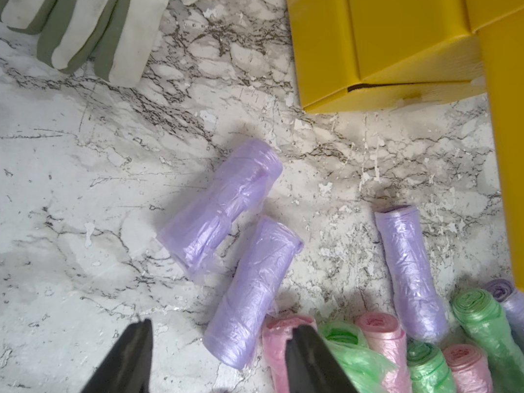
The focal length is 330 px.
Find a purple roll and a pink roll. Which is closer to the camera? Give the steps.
Purple roll: pixel (233, 329), depth: about 22.5 cm
Pink roll: pixel (386, 337), depth: about 26.2 cm
Depths: 22.5 < 26.2
Closer: purple roll
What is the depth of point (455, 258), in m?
0.337
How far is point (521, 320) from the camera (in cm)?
31.4
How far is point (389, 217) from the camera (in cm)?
28.8
